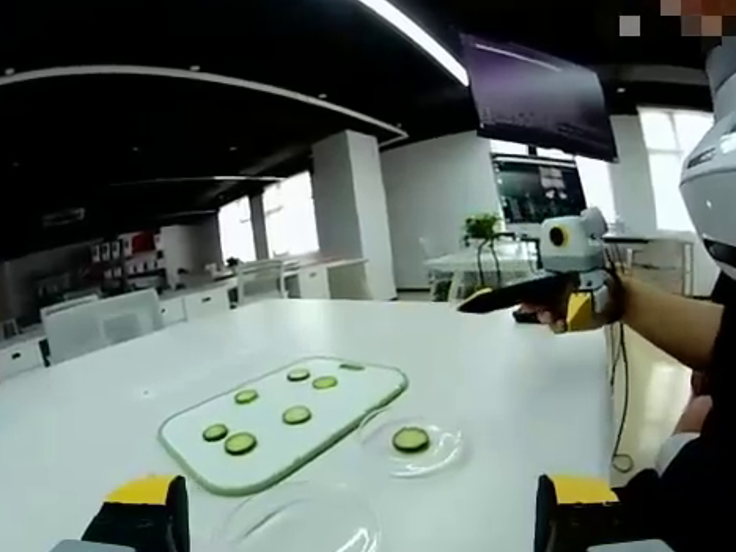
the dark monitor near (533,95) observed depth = 79.8 centimeters
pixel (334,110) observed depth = 381.3 centimeters
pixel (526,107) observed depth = 79.5 centimeters
